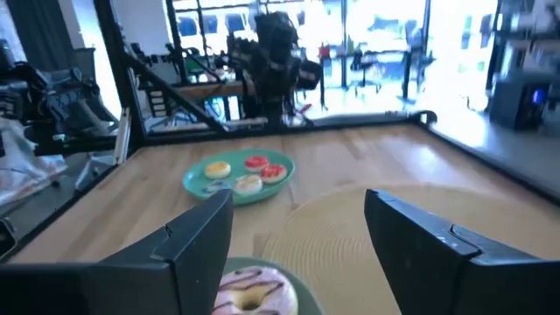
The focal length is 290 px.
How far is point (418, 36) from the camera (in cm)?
357.8
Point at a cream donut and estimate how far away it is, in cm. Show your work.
Location: (248, 185)
Endpoints: (234, 185), (262, 185)
Size in pixels = 262 - 234 = 28 px
Real size ≈ 4.5 cm
Distance = focal length * real size / size in pixels = 290 * 4.5 / 28 = 46.6 cm
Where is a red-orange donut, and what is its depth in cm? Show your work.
Location: (275, 171)
Endpoints: (261, 174), (286, 174)
Size in pixels = 286 - 261 = 25 px
Real size ≈ 4.4 cm
Distance = focal length * real size / size in pixels = 290 * 4.4 / 25 = 51.0 cm
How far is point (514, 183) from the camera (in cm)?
43.7
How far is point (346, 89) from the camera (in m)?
3.824
